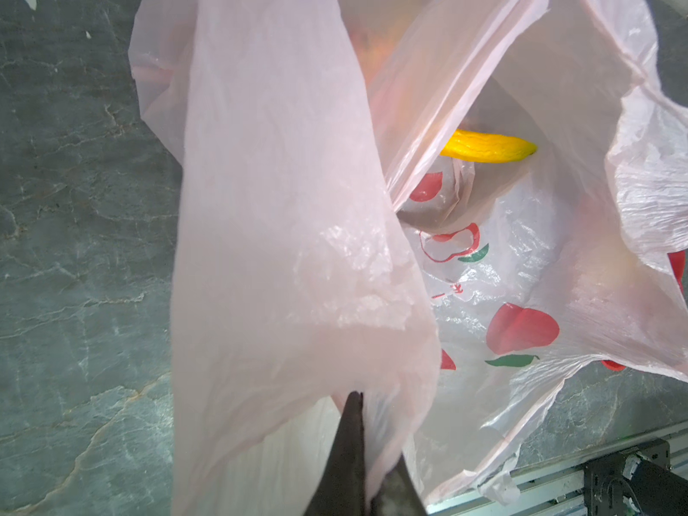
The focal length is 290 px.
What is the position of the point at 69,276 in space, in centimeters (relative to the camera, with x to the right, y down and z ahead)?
(-18.9, 1.2, 21.7)

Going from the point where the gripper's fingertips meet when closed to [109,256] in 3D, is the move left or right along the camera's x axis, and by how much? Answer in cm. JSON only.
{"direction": "left", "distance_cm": 17.6}

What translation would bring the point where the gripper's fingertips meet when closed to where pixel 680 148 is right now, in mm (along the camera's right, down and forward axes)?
(168, -100, 37)

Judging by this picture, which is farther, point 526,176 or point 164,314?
point 526,176

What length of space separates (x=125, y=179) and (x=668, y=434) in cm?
80.6

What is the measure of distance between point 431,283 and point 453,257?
0.029 metres

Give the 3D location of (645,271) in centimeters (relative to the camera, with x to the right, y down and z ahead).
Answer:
(21.4, 0.9, 18.8)

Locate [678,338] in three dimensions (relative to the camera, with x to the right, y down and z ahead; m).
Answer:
(0.229, 0.051, 0.181)

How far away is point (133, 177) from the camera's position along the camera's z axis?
8.95 inches

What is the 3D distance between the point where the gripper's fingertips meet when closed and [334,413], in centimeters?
3.6

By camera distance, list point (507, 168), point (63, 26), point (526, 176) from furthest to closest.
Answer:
point (507, 168) → point (526, 176) → point (63, 26)

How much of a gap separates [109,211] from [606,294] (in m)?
0.387

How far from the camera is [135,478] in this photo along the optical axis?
0.229 m

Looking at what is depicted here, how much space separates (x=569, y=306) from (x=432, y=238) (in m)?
0.127

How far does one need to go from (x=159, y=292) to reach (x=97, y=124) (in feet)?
0.401

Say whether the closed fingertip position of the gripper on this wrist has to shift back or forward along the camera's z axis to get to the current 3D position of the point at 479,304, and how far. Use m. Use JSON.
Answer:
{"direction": "forward", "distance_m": 0.156}

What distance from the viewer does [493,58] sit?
9.1 cm

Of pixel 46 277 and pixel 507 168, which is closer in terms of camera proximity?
pixel 46 277

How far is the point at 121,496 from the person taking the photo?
8.95 inches

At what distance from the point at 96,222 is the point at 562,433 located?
548 millimetres

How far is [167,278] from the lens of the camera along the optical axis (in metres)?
0.234

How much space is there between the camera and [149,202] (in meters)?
0.231

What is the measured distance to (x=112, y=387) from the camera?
0.225m

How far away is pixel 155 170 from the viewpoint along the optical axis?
0.760 ft

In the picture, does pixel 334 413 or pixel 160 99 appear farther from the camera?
pixel 160 99

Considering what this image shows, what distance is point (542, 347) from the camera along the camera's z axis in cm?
23.2

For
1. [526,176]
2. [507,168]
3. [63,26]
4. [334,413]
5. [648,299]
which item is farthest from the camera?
[507,168]
